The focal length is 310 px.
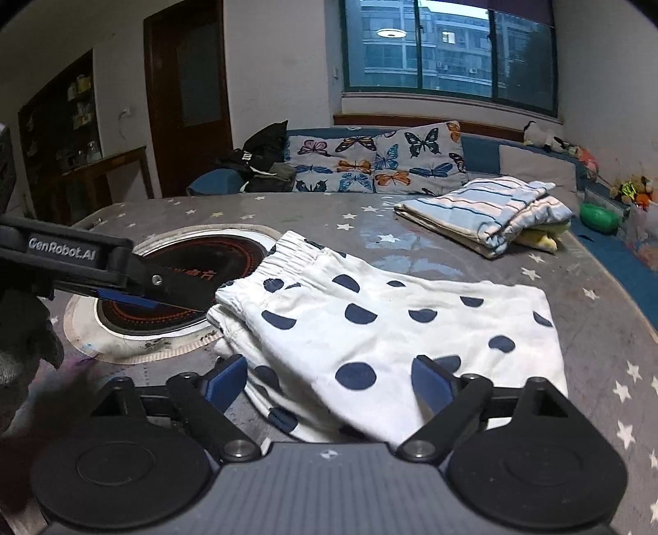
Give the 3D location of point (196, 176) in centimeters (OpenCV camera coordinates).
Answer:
(-121.4, -99.4, 251.9)

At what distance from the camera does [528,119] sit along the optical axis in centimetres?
194.3

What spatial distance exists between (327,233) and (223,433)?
0.38 m

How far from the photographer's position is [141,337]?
10.13 inches

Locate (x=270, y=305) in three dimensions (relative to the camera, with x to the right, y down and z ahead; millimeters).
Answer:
(-38, 14, 199)

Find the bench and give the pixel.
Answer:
[596, 313]

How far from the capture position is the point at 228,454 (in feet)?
0.18

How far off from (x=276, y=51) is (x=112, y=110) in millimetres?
1789

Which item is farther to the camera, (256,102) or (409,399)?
(256,102)

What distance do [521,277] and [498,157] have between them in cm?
179.9

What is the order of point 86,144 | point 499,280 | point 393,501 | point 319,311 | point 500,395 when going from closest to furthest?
point 393,501, point 500,395, point 319,311, point 499,280, point 86,144

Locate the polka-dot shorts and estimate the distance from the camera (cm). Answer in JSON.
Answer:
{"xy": [395, 325], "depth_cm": 19.1}

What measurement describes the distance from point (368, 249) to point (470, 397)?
31.4cm

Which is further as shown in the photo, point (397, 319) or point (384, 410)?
point (397, 319)

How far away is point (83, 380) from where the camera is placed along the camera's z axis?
20.1 centimetres

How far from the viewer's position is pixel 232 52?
1.72 m

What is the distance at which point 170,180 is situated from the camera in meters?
2.49

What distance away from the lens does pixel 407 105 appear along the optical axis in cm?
217.4

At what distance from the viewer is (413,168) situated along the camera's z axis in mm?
1716
